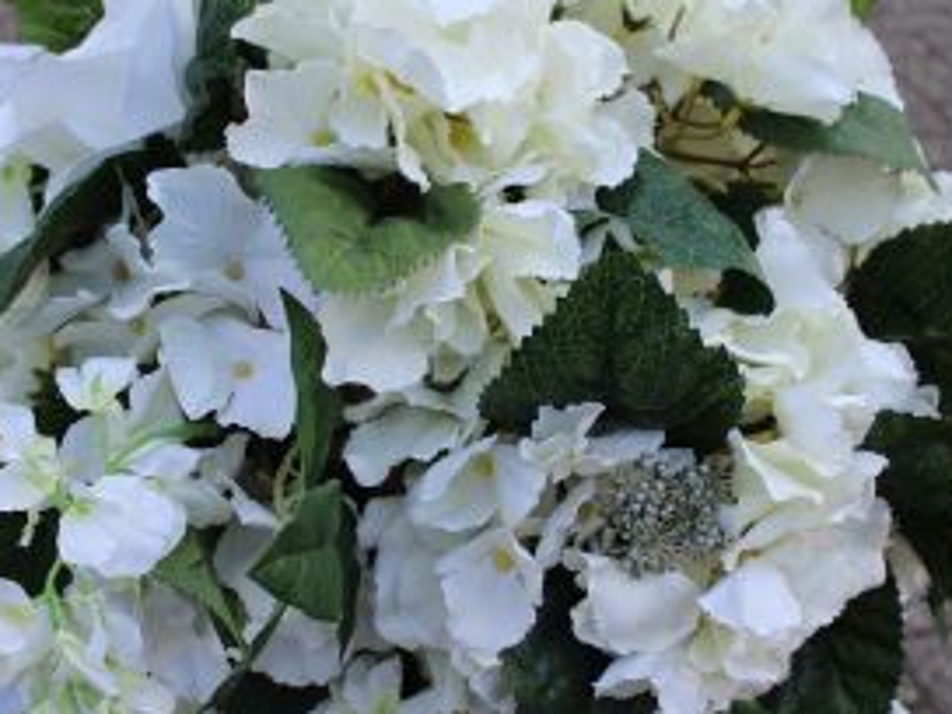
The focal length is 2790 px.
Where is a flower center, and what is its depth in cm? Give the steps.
Position in the image: (666, 512)
Edges: (603, 537), (729, 488)
Size in the image = √((729 − 603)² + (537 − 488)²) = 135 px
Actual size ≈ 4.8 cm
Distance = focal length × actual size / size in the image = 2790 × 4.8 / 135 = 99.2 cm
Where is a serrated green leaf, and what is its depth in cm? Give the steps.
Position in the image: (621, 362)
Edges: (519, 348), (740, 379)
Size in the image = √((740 − 519)² + (379 − 348)²) = 223 px
Actual size ≈ 7.9 cm
Distance = focal length × actual size / size in the image = 2790 × 7.9 / 223 = 98.8 cm
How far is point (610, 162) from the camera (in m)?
1.02
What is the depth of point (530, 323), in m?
1.00
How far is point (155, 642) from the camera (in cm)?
106.3
